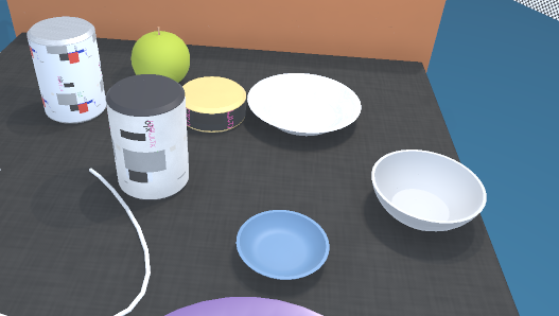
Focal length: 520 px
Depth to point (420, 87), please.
75.0 cm
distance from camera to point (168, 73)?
66.4 cm
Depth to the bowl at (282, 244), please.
48.5 cm
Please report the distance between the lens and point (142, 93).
47.9 cm
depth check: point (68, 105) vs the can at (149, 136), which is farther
Point (68, 105)
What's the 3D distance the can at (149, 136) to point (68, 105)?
18.8 cm
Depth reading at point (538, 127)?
201.3 cm
